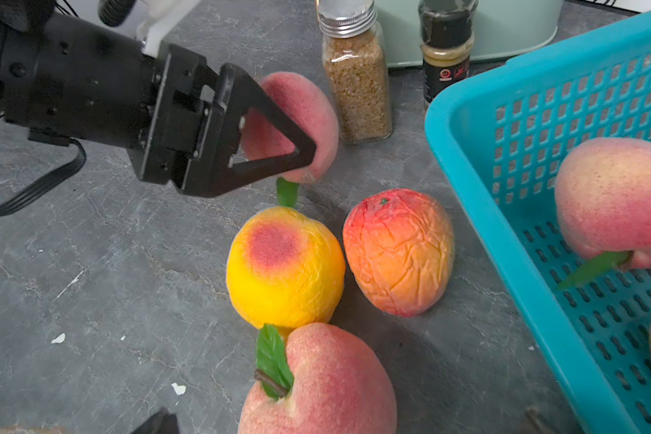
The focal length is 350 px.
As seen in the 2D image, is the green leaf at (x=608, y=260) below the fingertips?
no
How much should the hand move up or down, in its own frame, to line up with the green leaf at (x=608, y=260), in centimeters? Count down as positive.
3.2
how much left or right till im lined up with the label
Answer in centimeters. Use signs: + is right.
7.1
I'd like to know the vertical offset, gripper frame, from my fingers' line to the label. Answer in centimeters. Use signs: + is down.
-3.8
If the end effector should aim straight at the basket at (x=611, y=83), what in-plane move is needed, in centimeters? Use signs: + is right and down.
[16.0, -4.6]
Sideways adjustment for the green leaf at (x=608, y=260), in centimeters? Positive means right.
14.3
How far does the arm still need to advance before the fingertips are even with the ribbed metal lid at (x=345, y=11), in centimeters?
21.3
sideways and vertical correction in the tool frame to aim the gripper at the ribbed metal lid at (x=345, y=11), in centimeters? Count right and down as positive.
[-0.4, -8.2]
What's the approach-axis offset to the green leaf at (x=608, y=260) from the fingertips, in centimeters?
9.7
